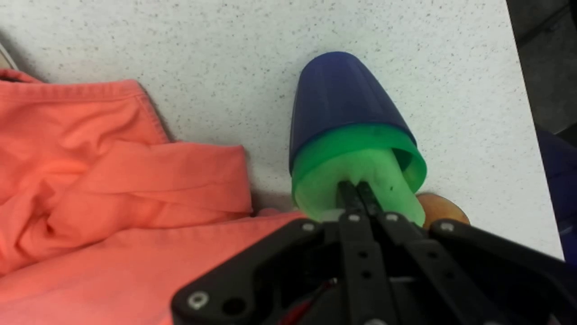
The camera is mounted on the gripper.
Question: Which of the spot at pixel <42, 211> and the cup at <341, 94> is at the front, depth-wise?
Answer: cup at <341, 94>

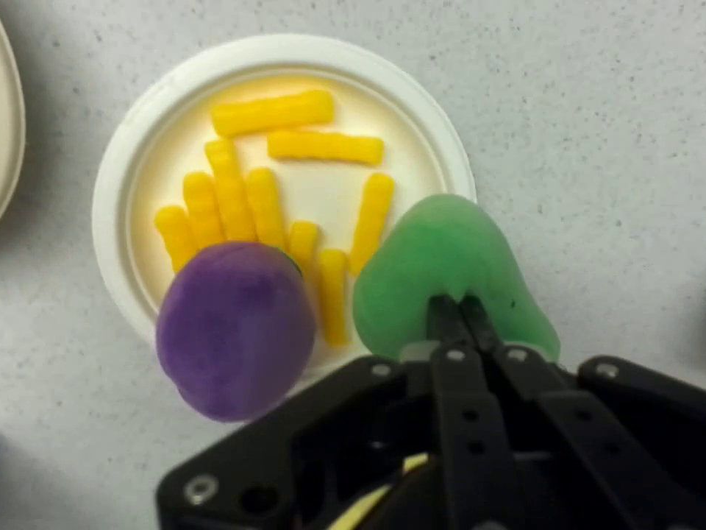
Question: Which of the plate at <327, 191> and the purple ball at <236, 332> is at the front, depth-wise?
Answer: purple ball

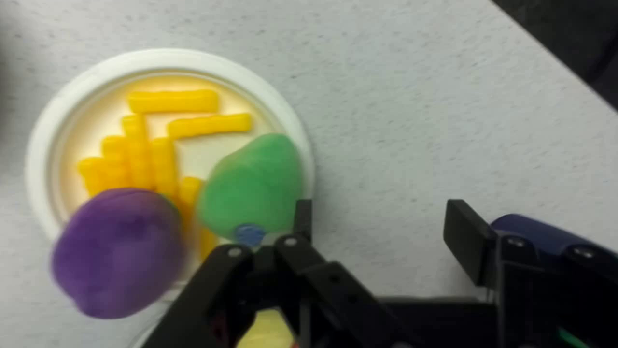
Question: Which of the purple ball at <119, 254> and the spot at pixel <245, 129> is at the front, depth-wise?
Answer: purple ball at <119, 254>

